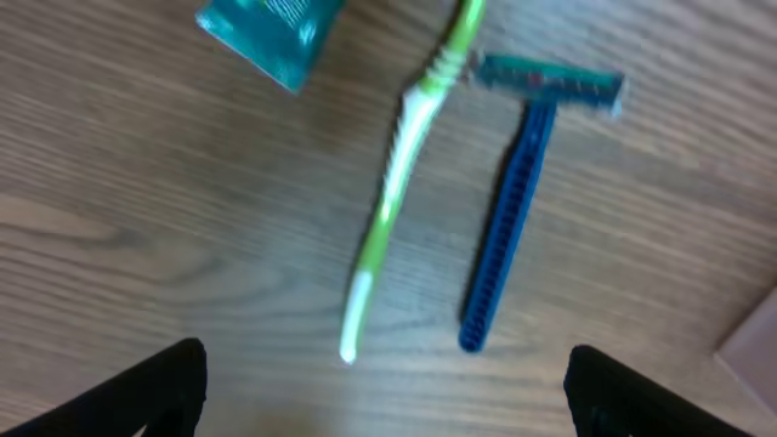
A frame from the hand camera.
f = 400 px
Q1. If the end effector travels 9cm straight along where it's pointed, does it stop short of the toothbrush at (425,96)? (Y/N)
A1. N

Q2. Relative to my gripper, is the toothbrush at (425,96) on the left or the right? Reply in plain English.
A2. For alignment with the toothbrush at (425,96), the direction of travel is right.

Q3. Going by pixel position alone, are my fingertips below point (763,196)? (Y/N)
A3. Y.

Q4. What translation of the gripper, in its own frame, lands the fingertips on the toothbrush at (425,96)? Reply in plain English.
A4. In the end effector's frame, the offset from the fingertips to the toothbrush at (425,96) is 1.2cm right, 5.2cm up and 6.2cm forward.

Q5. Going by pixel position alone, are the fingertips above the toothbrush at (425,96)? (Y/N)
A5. N.

